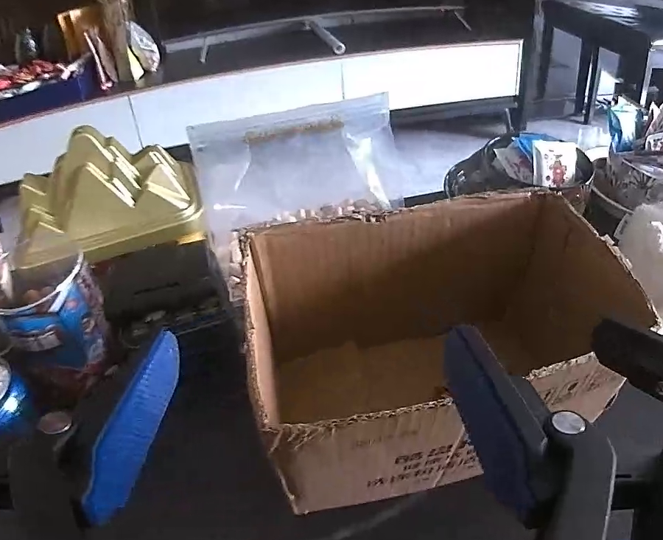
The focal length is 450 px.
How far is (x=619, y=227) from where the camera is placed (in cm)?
43.1

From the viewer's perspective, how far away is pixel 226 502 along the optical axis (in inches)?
11.94

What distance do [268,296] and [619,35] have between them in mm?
1759

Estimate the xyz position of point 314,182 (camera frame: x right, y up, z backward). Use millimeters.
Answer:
(-17, 88, -453)

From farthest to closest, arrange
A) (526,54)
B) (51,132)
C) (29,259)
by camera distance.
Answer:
(526,54) > (51,132) > (29,259)

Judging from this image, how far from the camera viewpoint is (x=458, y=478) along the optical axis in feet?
0.978

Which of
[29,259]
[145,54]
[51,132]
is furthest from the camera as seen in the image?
[145,54]

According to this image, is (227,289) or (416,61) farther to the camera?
(416,61)

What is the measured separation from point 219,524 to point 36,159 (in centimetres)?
130.7

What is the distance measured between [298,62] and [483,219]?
1.067 m

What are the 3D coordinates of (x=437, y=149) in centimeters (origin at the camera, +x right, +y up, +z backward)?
(37.7, 41.8, -152.9)

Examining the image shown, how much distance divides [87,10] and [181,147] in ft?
1.957

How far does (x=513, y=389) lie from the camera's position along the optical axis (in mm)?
93

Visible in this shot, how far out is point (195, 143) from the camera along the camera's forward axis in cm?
40.1

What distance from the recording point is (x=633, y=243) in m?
0.395

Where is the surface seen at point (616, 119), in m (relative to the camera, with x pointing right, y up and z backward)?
(0.392, 0.191, -0.502)

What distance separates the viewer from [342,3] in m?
1.380

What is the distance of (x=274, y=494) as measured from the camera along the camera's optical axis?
0.308 meters

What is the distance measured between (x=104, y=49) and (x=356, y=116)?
3.804 ft

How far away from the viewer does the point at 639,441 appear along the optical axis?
30.0 cm

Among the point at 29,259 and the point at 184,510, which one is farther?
the point at 29,259

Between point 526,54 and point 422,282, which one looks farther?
point 526,54

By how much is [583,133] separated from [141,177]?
177.9cm
